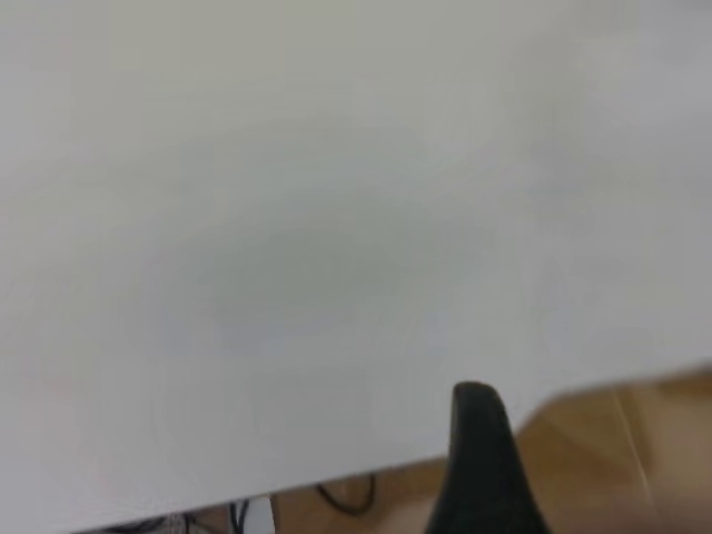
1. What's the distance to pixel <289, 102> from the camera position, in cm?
roughly 56.4 centimetres
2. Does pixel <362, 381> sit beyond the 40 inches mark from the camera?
no
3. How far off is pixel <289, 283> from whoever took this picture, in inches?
roughly 20.1 inches
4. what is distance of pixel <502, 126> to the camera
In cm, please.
roughly 54.9 centimetres
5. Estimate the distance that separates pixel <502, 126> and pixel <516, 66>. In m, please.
roughly 0.059 metres
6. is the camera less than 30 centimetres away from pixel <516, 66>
no
